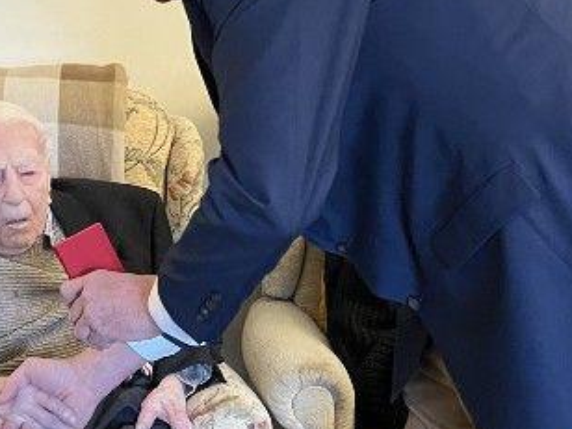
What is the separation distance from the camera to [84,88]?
252cm

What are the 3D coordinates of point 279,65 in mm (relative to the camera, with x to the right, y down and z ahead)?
(-6, -134, 1211)

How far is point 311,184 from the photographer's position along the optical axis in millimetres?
1251

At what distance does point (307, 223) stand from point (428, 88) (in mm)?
209

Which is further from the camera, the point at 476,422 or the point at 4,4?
the point at 4,4

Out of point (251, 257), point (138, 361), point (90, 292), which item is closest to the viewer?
point (251, 257)

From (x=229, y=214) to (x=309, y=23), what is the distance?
0.63 feet

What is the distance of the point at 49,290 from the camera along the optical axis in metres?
2.22

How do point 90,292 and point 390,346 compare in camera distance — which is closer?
point 90,292

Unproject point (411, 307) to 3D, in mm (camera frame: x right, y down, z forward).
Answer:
(147, 109, 1565)

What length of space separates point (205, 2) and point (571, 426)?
58cm

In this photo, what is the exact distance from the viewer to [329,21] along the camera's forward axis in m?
1.24

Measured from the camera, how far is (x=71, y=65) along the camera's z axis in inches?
101

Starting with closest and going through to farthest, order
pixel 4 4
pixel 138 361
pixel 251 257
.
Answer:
pixel 251 257, pixel 138 361, pixel 4 4

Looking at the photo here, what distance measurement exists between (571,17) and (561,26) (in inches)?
0.8

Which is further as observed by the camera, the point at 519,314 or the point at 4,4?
the point at 4,4

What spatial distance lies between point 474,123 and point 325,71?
205mm

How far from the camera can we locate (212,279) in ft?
4.33

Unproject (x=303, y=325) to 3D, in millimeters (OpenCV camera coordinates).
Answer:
(31, 201, 2400)

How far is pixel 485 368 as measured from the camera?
1424 millimetres

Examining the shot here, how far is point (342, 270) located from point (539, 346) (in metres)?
1.09

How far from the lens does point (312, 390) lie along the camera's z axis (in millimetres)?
2143

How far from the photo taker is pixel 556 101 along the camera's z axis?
4.50 ft
